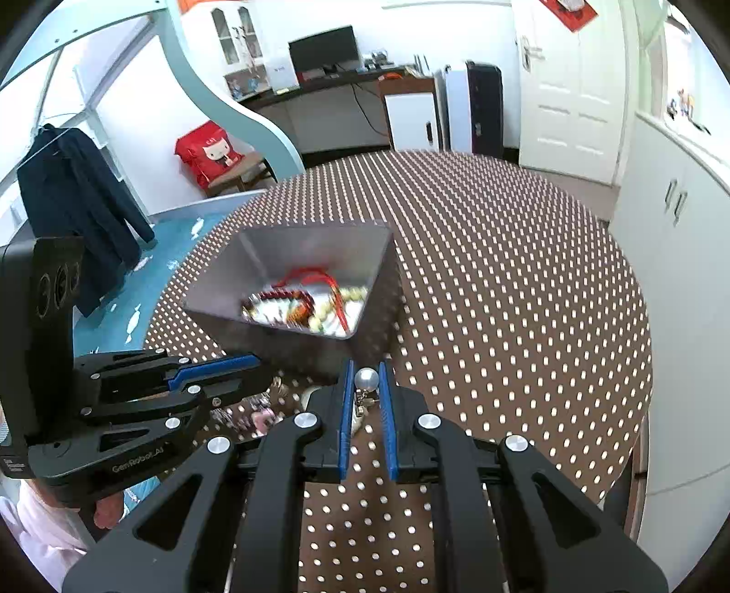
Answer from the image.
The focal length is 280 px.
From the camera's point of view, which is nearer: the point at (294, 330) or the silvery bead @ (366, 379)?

the silvery bead @ (366, 379)

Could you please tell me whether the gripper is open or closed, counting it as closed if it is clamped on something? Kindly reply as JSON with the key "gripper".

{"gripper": "closed"}

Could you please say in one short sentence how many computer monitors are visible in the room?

There is one computer monitor visible.

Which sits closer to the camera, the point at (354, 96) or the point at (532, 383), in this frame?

the point at (532, 383)

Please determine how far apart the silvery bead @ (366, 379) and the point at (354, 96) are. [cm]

230.5 centimetres

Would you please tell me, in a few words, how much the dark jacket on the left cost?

Sorry, I can't tell its price.

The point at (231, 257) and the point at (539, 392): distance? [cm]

26.5 centimetres

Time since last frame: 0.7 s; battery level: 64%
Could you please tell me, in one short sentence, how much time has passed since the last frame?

It has been 0.7 s since the last frame.

